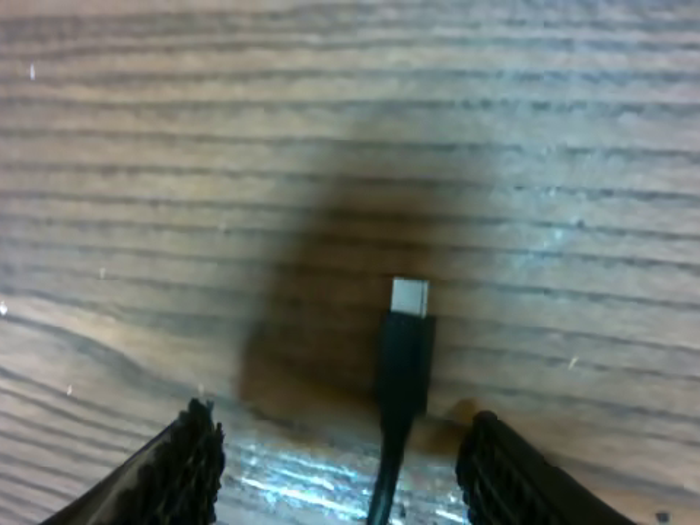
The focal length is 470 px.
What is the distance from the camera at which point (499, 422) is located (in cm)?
8.4

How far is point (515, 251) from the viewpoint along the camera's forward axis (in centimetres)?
10.0

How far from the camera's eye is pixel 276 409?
110 mm

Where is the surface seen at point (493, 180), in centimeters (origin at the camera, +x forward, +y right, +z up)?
(10.0, 3.0, 1.7)

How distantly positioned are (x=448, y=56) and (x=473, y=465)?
84mm

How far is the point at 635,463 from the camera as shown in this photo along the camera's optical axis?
99 mm

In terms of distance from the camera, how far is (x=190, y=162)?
10.9cm

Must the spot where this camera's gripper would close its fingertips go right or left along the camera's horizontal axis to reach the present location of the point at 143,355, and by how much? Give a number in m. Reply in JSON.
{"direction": "left", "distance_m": 0.050}

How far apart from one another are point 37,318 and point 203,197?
0.175 ft

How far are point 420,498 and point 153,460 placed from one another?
0.063 m

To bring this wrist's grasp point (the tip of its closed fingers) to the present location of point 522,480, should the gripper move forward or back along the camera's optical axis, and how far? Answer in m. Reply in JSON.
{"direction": "back", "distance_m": 0.027}

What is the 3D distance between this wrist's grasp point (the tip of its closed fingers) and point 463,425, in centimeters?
2.6

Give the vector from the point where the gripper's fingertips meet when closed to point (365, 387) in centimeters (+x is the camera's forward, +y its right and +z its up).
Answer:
(1.2, 0.3, 0.6)

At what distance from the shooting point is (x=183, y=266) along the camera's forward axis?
0.111 metres

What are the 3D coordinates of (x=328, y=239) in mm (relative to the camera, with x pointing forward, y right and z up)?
(106, -5, 5)

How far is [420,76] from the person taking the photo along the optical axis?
0.330 feet

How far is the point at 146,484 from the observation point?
0.064m

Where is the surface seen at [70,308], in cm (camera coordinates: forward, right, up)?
(11.6, -6.8, -1.1)

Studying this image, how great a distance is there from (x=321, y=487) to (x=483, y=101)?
0.307ft

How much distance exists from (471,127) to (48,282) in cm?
10.7

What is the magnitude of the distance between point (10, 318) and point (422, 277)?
0.336 ft

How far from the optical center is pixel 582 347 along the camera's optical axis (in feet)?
0.326
